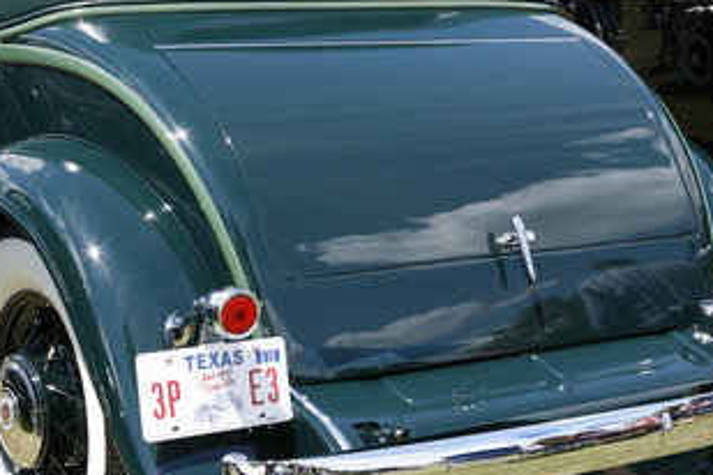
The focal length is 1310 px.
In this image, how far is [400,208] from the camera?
2.94 meters

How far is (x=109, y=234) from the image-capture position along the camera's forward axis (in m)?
2.80

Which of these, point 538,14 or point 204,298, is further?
point 538,14

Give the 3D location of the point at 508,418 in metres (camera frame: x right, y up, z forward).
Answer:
(0.32, -0.38, 2.78)

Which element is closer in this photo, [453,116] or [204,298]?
[204,298]

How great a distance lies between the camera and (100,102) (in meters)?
3.07

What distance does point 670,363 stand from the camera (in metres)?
3.06

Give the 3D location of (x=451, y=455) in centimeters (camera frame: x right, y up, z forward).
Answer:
(17, -40, 246)

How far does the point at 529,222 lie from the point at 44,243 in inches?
43.4

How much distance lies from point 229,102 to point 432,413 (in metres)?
0.84

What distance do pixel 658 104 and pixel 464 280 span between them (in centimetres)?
90

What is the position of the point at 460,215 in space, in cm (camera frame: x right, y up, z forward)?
(23, 5, 299)

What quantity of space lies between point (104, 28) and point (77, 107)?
24cm

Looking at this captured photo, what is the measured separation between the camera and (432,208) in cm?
298

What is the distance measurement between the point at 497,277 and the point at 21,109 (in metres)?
1.29

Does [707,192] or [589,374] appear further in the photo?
[707,192]

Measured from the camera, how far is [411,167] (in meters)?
3.02

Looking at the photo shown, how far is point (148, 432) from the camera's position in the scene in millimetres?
2560

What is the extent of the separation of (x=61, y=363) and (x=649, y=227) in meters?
1.44

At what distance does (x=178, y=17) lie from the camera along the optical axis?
3387 mm

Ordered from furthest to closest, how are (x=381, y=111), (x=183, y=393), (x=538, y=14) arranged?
(x=538, y=14)
(x=381, y=111)
(x=183, y=393)

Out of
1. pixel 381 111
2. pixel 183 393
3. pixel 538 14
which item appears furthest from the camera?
pixel 538 14

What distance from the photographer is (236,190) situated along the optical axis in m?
2.82
